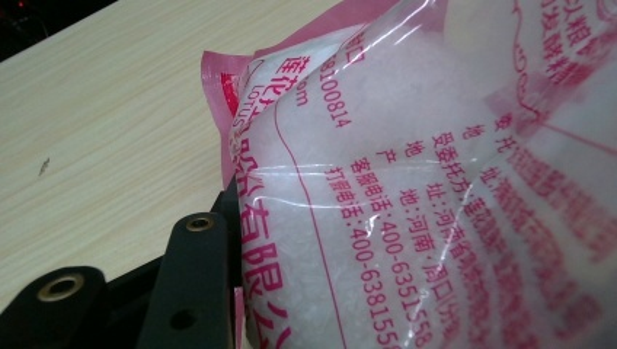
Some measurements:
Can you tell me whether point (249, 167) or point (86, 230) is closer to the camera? point (249, 167)
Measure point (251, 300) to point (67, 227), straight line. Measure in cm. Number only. 18.3
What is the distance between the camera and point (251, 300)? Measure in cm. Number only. 7.5
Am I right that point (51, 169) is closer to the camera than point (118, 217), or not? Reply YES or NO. NO
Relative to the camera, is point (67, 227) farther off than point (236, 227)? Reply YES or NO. YES
